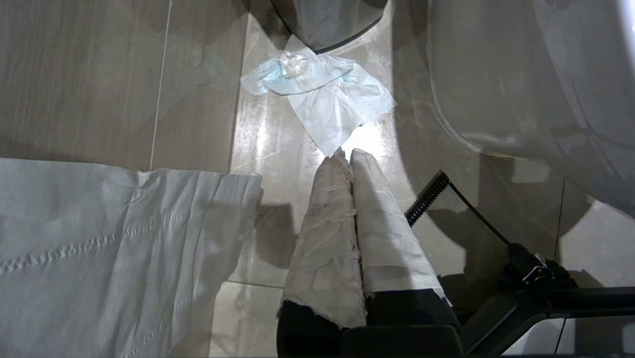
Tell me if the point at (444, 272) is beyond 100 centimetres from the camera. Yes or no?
No

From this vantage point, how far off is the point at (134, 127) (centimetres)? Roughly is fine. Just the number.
31

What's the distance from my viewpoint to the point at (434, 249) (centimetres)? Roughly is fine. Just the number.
61

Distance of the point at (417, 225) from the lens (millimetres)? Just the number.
612

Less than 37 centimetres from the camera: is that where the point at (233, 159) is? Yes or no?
No

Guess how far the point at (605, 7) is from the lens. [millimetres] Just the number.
200

